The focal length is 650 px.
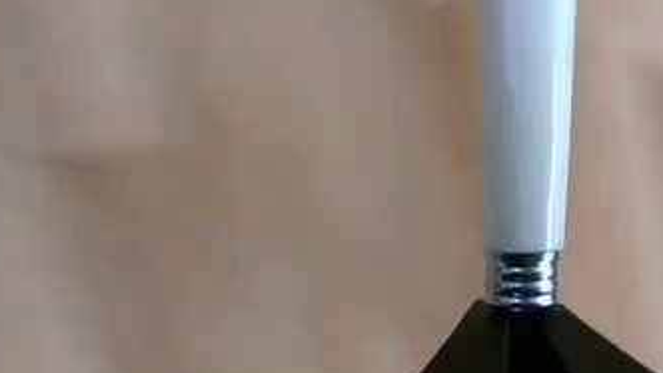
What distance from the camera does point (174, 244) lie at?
9.14 inches

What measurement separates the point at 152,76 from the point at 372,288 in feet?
0.339

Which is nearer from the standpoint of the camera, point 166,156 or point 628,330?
point 166,156

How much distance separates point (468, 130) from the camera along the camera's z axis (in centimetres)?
24.0

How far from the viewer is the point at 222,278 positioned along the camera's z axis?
23.4cm

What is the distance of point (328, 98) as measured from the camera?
0.234 metres

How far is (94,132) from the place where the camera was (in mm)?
228

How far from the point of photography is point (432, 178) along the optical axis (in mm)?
240

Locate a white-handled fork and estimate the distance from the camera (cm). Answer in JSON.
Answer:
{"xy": [526, 56], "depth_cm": 9.5}

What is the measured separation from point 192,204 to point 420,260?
8.2 cm

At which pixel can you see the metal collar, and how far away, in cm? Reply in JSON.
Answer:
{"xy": [524, 278], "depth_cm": 9.7}

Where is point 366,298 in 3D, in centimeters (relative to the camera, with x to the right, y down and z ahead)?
(1.3, 4.1, 24.0)

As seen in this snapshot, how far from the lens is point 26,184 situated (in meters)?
0.227

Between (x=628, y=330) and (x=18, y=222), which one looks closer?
(x=18, y=222)

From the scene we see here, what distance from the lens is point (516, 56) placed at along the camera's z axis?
3.75 inches

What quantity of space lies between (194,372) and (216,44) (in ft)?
0.368

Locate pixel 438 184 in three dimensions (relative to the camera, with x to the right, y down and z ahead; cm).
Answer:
(4.0, -0.1, 24.0)
